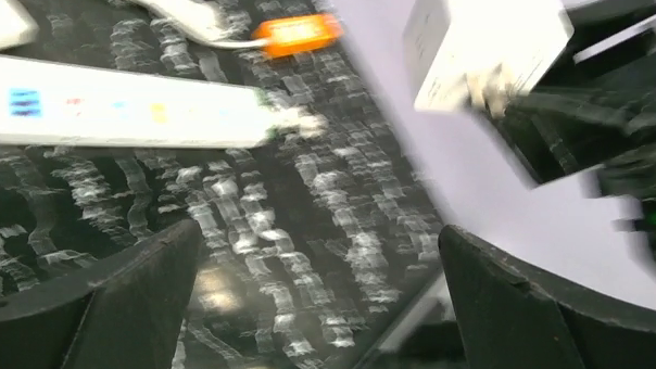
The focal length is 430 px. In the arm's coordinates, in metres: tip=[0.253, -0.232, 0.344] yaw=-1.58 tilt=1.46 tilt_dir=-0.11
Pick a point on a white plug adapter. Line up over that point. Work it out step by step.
White plug adapter: pixel (489, 14)
Spot straight below the gripper: (85, 352)
Gap right in the picture ≈ 0.053 m
Gap up in the picture ≈ 0.103 m
Picture right, in the arm's axes = (cos(yaw), sin(yaw)) = (cos(-1.58), sin(-1.58)) = (-0.009, -1.000)
Picture up, in the arm's axes = (-sin(yaw), cos(yaw)) = (1.000, -0.009)
Move = gap right × picture right + gap up × picture up = 0.053 × (-0.009, -1.000) + 0.103 × (1.000, -0.009) = (0.103, -0.054) m
Goal = tip + move = (0.253, -0.232) + (0.103, -0.054) = (0.356, -0.286) m
Distance to move = √(0.103² + (-0.054)²) = 0.116 m
Lined up before moving (within 0.02 m)? 0.116 ≥ 0.02, so no
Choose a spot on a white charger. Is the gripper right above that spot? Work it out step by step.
White charger: pixel (5, 25)
Spot straight below the gripper: (85, 352)
Gap right in the picture ≈ -0.159 m
Gap up in the picture ≈ 0.276 m
Picture right, in the arm's axes = (cos(yaw), sin(yaw)) = (cos(-1.58), sin(-1.58)) = (-0.009, -1.000)
Picture up, in the arm's axes = (-sin(yaw), cos(yaw)) = (1.000, -0.009)
Move = gap right × picture right + gap up × picture up = -0.159 × (-0.009, -1.000) + 0.276 × (1.000, -0.009) = (0.277, 0.157) m
Goal = tip + move = (0.253, -0.232) + (0.277, 0.157) = (0.530, -0.075) m
Distance to move = √(0.277² + 0.157²) = 0.318 m
Lined up (within 0.02 m)? 0.318 ≥ 0.02, so no
